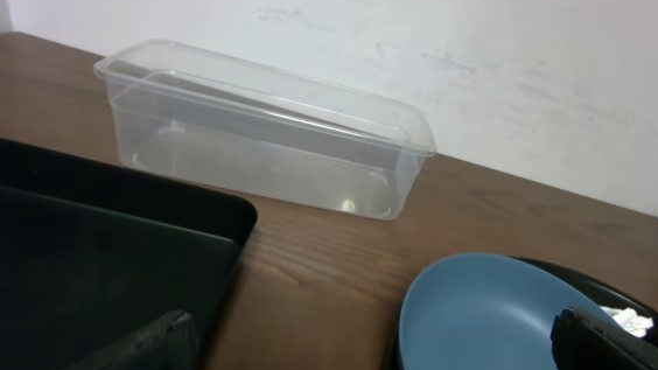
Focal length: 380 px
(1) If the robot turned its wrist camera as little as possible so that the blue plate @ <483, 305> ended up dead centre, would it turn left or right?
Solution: Right
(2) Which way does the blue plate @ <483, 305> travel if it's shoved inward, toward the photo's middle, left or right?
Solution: Left
